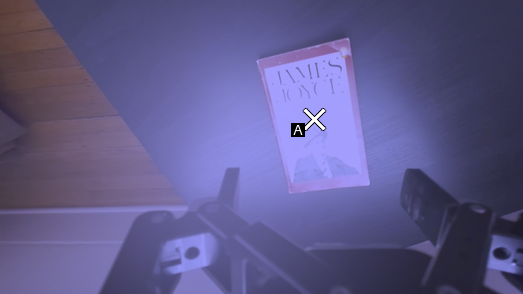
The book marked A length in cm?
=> 19.2
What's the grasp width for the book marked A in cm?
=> 11.0
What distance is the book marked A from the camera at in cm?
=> 38.3
